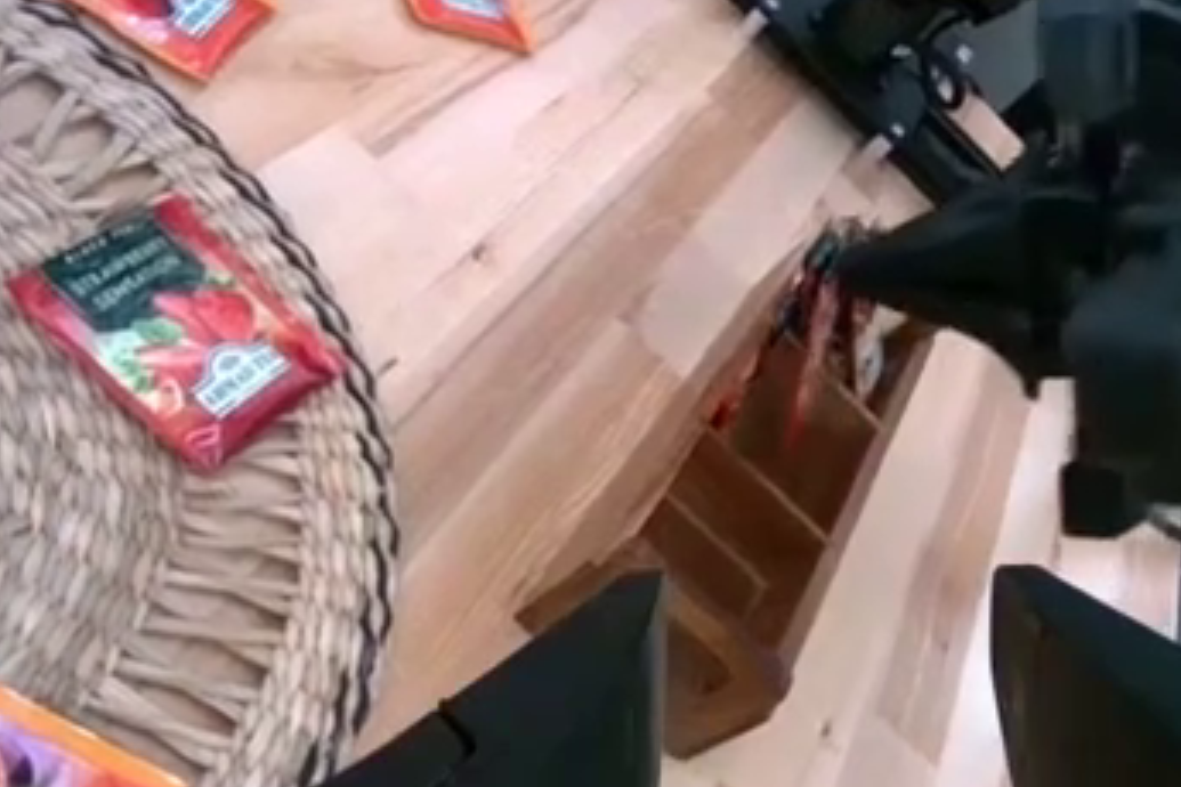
**Is the width of the red tea sachet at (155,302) smaller than 0.03 m?**
no

**Right or left: which way would the red tea sachet need to move to be horizontally centred in the frame?**
right

